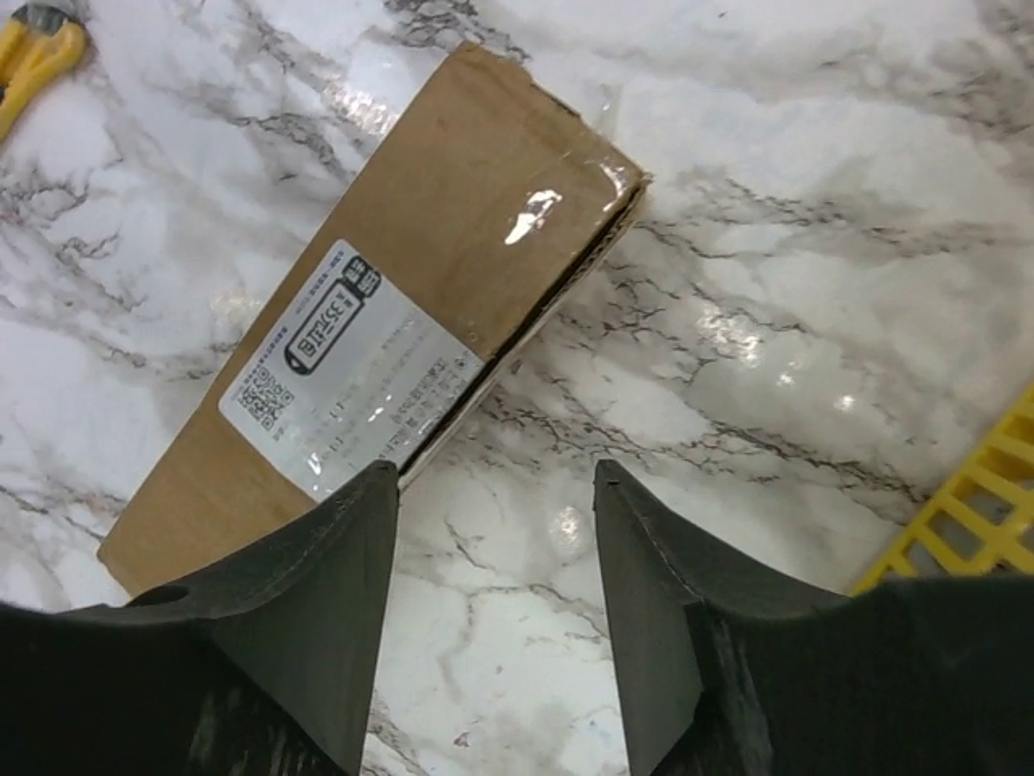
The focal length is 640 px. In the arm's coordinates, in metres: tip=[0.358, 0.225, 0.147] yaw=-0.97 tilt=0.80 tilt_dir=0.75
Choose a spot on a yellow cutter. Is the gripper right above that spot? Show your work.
Yellow cutter: pixel (41, 36)
Spot straight below the gripper: (555, 411)
Error right in the image ≈ -0.227 m
Error up in the image ≈ 0.170 m
Image right, in the arm's axes = (cos(yaw), sin(yaw)) = (cos(-0.97), sin(-0.97)) = (0.565, -0.825)
Image up, in the arm's axes = (-sin(yaw), cos(yaw)) = (0.825, 0.565)
Move = error right * image right + error up * image up = -0.227 * (0.565, -0.825) + 0.170 * (0.825, 0.565) = (0.012, 0.283) m
New position = tip + move = (0.358, 0.225) + (0.012, 0.283) = (0.370, 0.508) m
Length of the move = sqrt(0.012^2 + 0.283^2) = 0.283 m
Lined up (within 0.02 m)? 0.283 >= 0.02, so no
